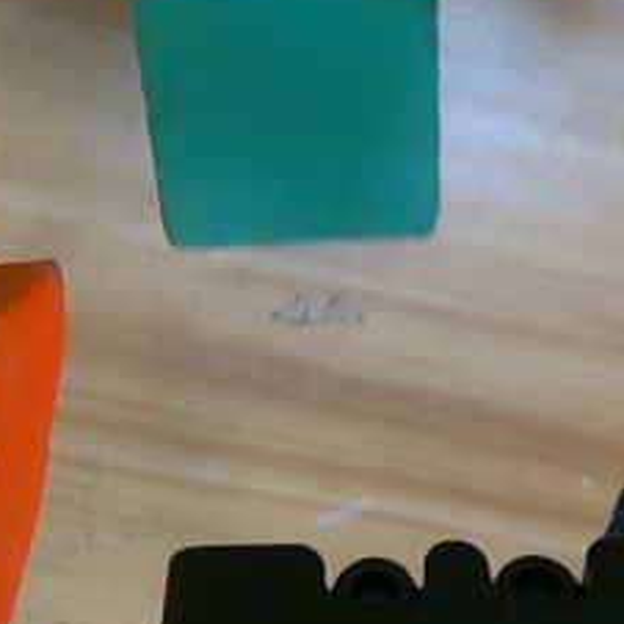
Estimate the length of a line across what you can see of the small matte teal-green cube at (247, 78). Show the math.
Real size ≈ 4.0 cm
Opposite edges: (141, 85), (436, 67)
Apparent size = √((436 - 141)² + (85 - 67)²) = 296 px
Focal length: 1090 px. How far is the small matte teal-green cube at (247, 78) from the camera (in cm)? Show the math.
Depth = focal length × real size / apparent size = 1090 × 4.0 / 296 = 14.7 cm
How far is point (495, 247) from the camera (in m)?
0.207
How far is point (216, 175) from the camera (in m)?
0.154
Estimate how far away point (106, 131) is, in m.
0.195
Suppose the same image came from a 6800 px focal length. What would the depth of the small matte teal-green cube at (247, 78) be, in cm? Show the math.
Depth = focal length × real size / apparent size = 6800 × 4.0 / 296 = 91.9 cm
